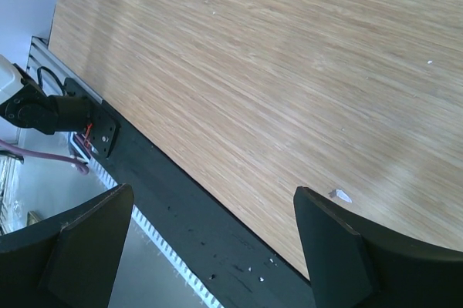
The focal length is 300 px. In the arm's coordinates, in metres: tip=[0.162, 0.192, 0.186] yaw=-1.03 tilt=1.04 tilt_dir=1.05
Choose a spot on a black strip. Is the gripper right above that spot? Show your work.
Black strip: at (270, 299)
Spot straight below the gripper: (332, 168)
Error right in the picture ≈ -0.066 m
Error up in the picture ≈ -0.148 m
Picture right, in the arm's axes = (cos(yaw), sin(yaw)) = (cos(-1.03), sin(-1.03)) = (0.515, -0.857)
Picture up, in the arm's axes = (-sin(yaw), cos(yaw)) = (0.857, 0.515)
Move = error right × picture right + error up × picture up = -0.066 × (0.515, -0.857) + (-0.148) × (0.857, 0.515) = (-0.161, -0.020) m
New position = tip + move = (0.162, 0.192) + (-0.161, -0.020) = (0.001, 0.172) m
Distance to move = √((-0.161)² + (-0.020)²) = 0.162 m
Lined up (within 0.02 m)? 0.162 ≥ 0.02, so no
